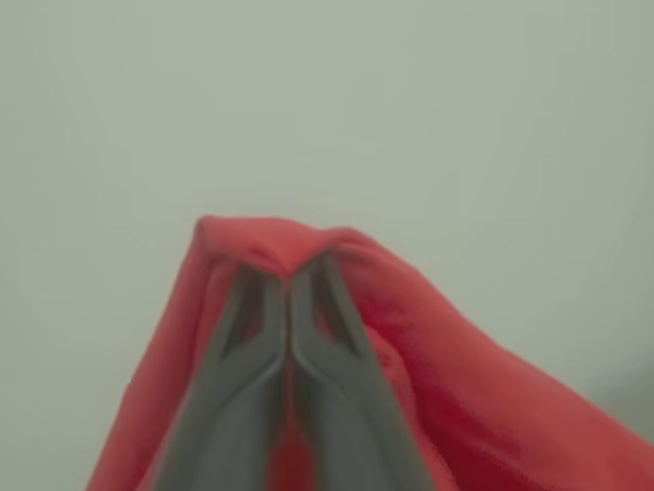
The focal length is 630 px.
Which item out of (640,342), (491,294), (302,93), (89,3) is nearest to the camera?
(89,3)

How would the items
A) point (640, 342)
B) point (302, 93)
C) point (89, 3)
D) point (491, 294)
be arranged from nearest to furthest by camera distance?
point (89, 3) → point (302, 93) → point (491, 294) → point (640, 342)

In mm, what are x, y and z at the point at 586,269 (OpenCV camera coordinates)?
(338, 30, 837)

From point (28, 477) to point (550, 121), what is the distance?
674 mm

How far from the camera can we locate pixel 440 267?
72.9cm

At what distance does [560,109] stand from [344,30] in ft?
0.98

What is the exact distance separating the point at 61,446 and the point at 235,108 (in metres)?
0.35

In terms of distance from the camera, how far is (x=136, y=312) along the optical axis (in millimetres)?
581

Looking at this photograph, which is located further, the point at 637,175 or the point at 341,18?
the point at 637,175

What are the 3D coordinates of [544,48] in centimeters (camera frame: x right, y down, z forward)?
(24.9, -22.7, 71.9)

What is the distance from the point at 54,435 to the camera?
57.2 centimetres

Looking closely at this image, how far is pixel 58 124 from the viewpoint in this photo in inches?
20.36

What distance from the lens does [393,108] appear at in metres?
0.66

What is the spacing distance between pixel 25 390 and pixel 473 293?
1.618 ft

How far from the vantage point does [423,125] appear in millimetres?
677

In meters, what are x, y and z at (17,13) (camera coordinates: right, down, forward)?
(-0.250, -0.188, 0.485)

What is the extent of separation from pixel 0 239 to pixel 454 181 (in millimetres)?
466

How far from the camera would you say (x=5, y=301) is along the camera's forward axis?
20.79 inches

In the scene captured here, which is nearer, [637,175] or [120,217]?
[120,217]

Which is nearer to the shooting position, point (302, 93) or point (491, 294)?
point (302, 93)

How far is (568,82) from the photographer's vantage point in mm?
748

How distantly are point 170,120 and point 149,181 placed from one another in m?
0.06

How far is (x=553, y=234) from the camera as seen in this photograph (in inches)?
31.36
